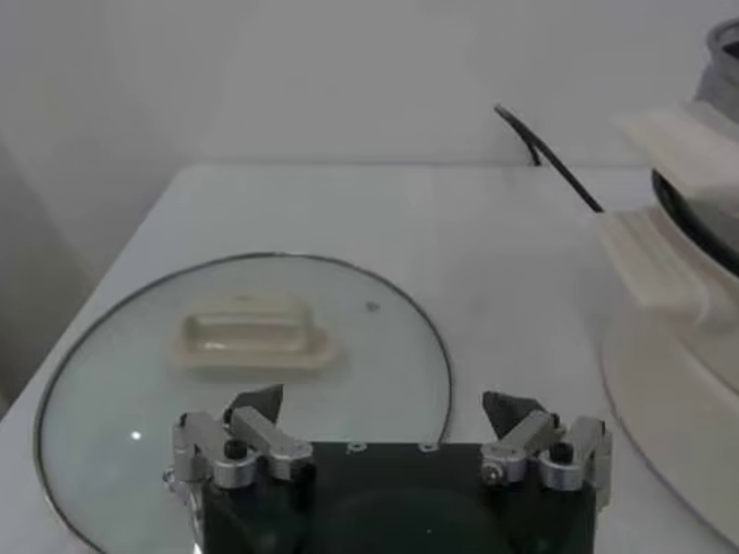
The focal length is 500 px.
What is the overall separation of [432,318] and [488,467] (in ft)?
0.827

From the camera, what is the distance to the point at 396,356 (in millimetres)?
359

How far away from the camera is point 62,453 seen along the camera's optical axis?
0.946 feet

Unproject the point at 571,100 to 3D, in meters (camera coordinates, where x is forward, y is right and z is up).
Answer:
(0.582, 0.236, 0.206)

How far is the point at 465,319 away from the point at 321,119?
31.8cm

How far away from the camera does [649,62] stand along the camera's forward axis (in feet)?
1.835

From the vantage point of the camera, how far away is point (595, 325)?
0.393 meters

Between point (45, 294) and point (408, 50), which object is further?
point (45, 294)

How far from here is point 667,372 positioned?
271mm

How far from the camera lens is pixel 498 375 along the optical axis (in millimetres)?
351

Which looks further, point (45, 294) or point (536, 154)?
point (45, 294)

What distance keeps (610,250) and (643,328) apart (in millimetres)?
71

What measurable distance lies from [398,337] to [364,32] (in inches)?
13.63

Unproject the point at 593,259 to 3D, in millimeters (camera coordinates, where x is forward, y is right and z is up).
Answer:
(464, 209, 16)

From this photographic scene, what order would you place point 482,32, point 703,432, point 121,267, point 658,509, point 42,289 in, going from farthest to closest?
point 42,289 > point 482,32 > point 121,267 > point 658,509 > point 703,432

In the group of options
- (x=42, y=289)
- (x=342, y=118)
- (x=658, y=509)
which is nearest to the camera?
(x=658, y=509)

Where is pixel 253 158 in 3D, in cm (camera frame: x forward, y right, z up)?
(61.0, -14.3, 14.6)

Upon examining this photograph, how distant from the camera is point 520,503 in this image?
0.136 meters

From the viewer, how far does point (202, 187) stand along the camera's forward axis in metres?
0.559

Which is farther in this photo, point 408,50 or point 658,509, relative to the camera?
point 408,50

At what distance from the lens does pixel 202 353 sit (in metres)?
0.316

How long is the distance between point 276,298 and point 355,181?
0.952ft

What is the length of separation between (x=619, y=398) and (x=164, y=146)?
0.548 m
